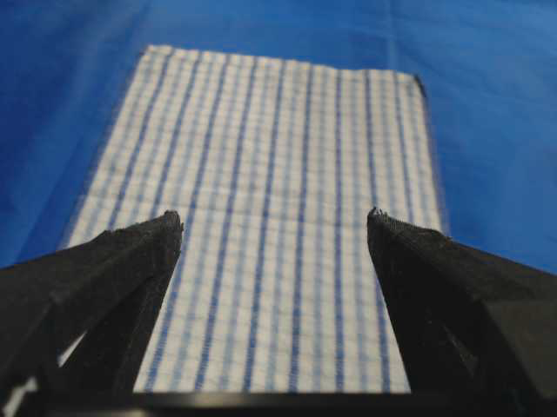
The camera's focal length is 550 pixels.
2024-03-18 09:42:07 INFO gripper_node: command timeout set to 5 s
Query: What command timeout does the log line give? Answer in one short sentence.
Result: The command timeout is set to 5 s.
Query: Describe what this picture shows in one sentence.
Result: A pale cloth with blue stripes lies flat on a blue surface, with two dark gripper fingers reaching in from the lower corners.
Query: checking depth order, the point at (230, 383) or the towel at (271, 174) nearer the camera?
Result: The point at (230, 383), I think.
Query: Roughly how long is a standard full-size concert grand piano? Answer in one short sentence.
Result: A concert grand piano is about 2.7 metres long.
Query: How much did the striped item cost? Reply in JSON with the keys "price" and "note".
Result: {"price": null, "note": "The price can't be told from the photo."}
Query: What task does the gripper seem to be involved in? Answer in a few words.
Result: Possibly handling or folding a cloth
